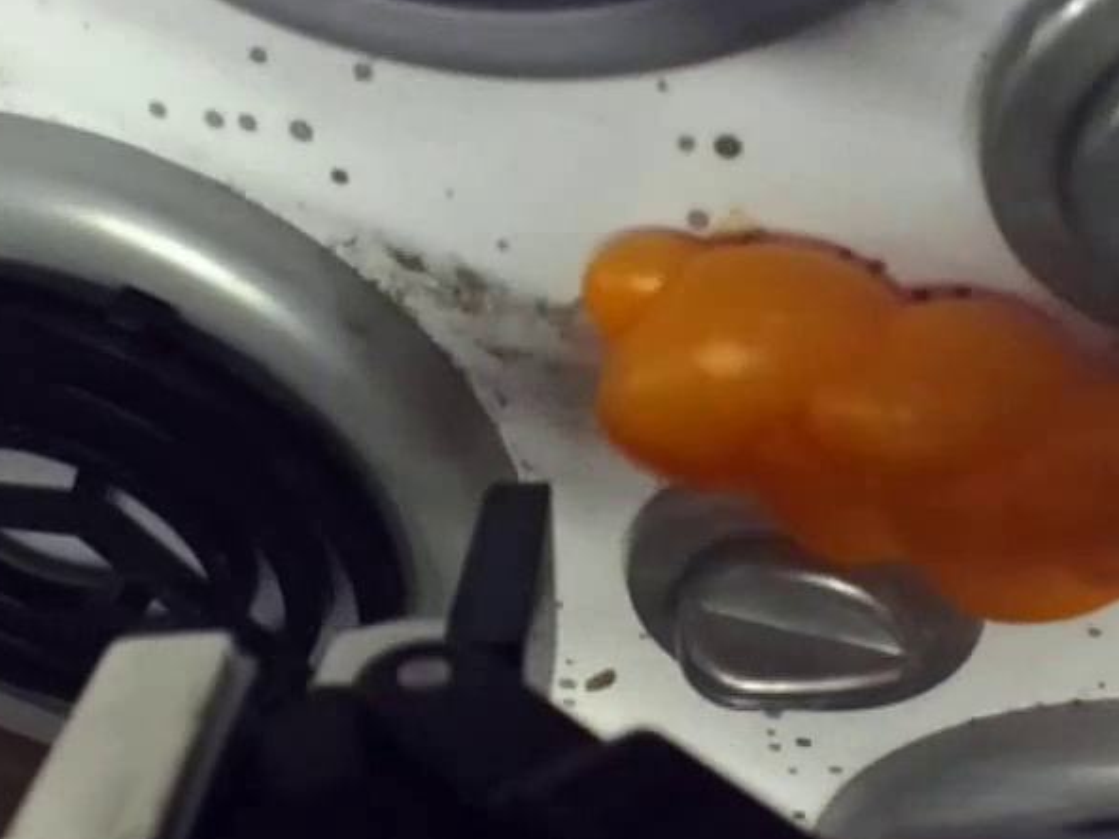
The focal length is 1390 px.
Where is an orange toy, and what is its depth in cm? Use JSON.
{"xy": [955, 450], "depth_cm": 15.2}
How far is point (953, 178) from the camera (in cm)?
15.7
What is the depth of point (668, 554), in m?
0.20
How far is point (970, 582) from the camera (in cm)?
16.5
